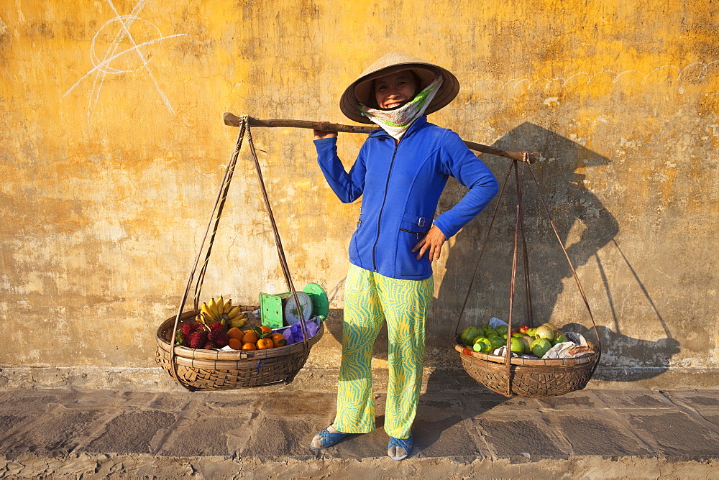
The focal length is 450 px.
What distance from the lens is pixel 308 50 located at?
2896 millimetres

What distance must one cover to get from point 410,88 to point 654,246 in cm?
208

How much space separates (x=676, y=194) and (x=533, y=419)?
1768 millimetres

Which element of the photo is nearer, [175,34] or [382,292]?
[382,292]

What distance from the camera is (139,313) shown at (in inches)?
125

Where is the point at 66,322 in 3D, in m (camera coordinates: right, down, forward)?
(-2.07, 0.58, 3.20)

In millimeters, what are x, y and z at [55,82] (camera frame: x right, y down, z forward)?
(-1984, -1026, 2947)

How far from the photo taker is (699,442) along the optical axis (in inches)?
101

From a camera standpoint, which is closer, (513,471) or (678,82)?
(513,471)

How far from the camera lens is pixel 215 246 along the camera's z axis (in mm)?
3084

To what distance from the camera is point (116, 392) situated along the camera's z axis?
126 inches

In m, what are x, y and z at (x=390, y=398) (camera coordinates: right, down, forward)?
(0.17, 0.88, 2.51)

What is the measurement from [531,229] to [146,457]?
272cm

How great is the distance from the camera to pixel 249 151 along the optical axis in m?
3.03

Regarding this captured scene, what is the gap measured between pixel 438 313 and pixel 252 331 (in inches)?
55.0

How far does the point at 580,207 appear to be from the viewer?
3031 millimetres

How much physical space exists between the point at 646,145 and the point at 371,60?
1886 millimetres

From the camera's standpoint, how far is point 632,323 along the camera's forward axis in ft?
10.4

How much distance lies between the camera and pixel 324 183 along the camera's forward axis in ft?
9.93

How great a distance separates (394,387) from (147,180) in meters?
2.10

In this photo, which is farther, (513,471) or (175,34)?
(175,34)
